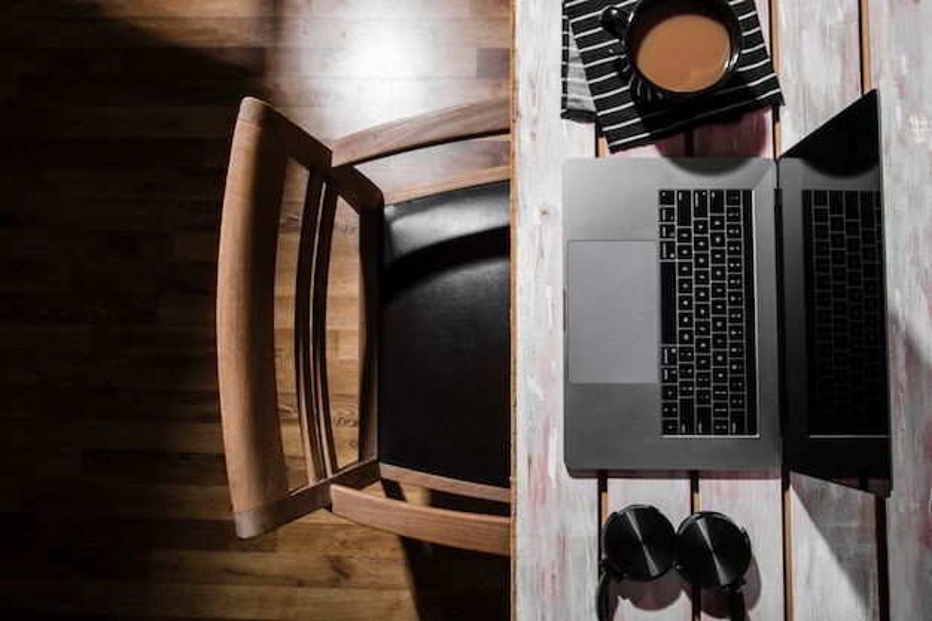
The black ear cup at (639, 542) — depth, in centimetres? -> 101.8 cm
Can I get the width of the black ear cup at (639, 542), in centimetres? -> 7.8 cm
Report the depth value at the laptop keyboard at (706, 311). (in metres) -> 1.048 m
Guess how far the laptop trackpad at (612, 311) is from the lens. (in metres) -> 1.055 m
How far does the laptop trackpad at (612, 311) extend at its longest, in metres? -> 0.155 m
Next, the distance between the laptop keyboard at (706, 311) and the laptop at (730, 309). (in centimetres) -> 2.6 cm
